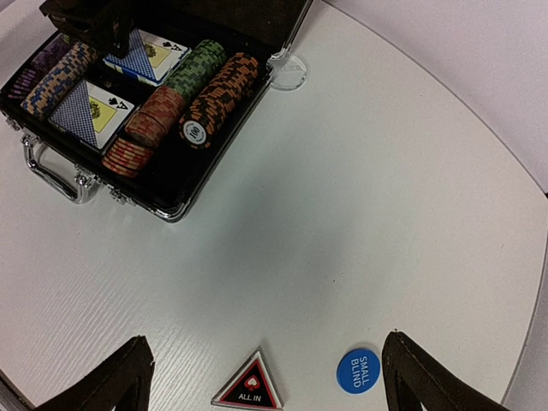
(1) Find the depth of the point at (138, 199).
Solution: 240 mm
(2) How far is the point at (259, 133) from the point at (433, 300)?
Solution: 287 mm
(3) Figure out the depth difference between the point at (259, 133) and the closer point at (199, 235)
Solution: 44 mm
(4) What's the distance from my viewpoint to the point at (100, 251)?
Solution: 256 mm
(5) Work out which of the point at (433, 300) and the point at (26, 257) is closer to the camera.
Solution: The point at (26, 257)
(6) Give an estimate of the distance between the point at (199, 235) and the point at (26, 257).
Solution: 195 mm
